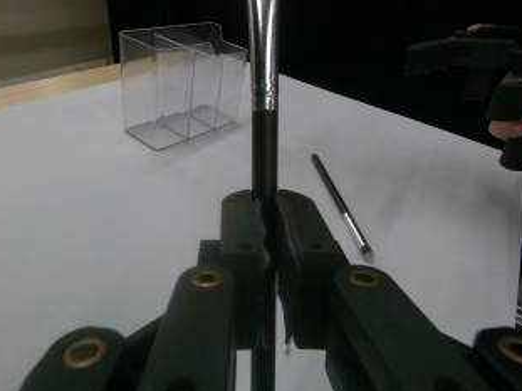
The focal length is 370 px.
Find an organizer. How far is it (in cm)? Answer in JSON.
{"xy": [182, 64], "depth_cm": 32.9}
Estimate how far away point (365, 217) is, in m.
0.326
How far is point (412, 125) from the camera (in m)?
0.510
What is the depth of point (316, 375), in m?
0.202
